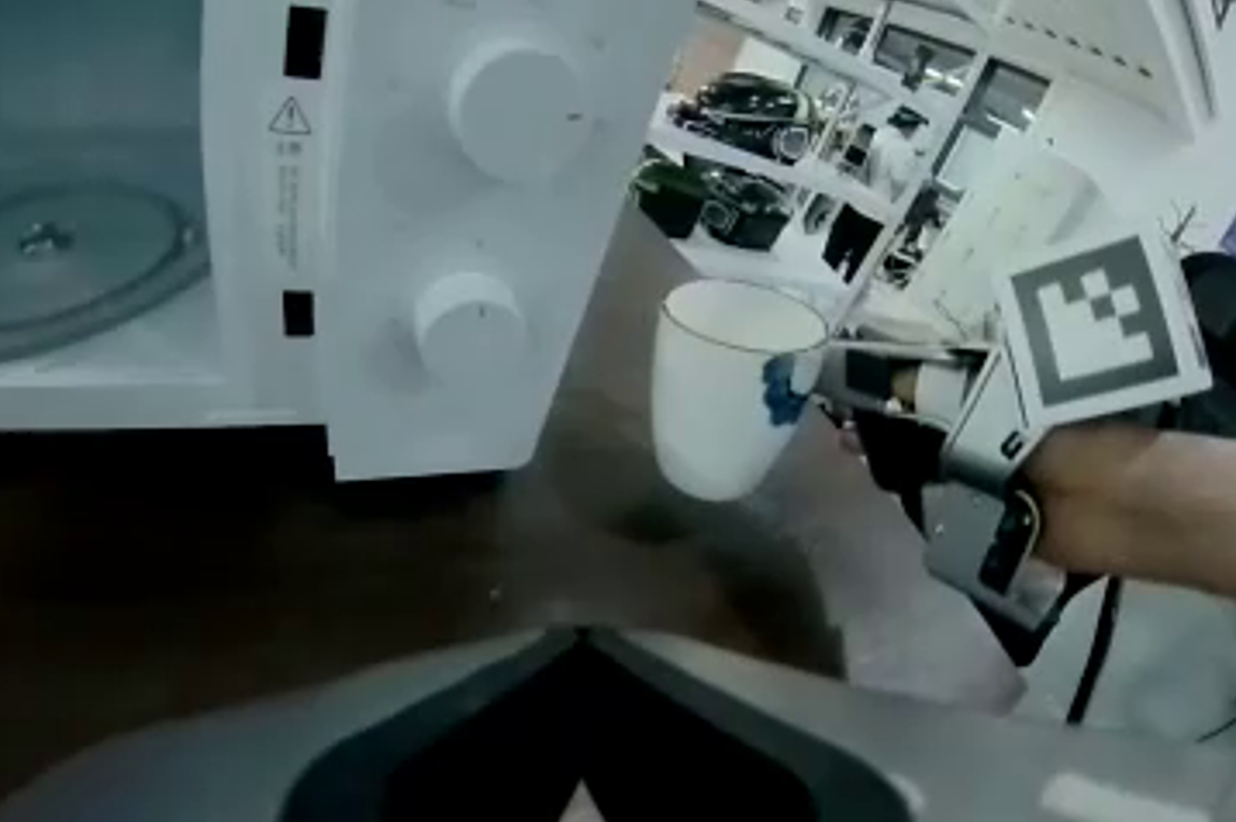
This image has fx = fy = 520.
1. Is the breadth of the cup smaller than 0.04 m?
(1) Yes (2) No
2
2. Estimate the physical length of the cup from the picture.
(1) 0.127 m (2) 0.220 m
1
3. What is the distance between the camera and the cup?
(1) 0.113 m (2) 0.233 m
2
